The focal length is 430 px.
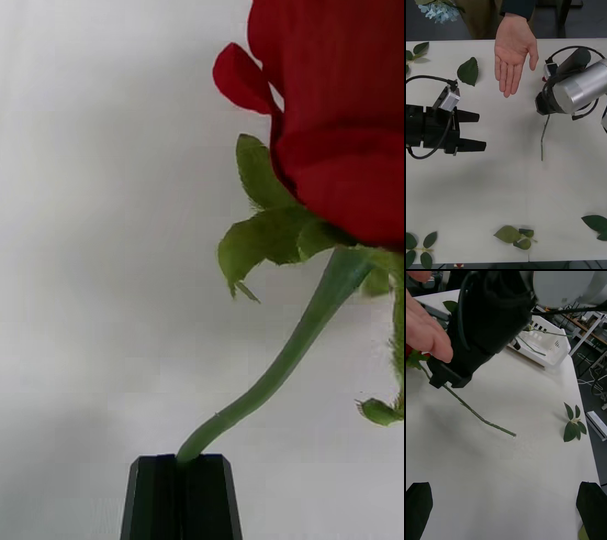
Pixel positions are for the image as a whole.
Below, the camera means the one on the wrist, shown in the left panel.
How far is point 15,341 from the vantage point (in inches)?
5.21

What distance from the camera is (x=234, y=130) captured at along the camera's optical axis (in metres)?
0.128

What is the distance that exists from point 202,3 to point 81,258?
0.278 ft

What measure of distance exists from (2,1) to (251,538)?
0.600 feet

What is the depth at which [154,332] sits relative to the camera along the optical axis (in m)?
0.132

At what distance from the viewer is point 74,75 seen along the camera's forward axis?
0.416 feet

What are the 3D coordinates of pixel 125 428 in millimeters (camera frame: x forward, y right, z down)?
(134, -24, 49)

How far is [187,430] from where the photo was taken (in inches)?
5.27

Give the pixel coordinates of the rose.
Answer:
[355,99]

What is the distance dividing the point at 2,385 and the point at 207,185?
0.293ft

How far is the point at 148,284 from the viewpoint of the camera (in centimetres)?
13.1

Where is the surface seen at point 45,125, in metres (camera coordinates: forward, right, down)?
(0.128, -0.048, -0.044)

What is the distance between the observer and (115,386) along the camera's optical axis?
0.437ft

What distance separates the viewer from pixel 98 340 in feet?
0.434
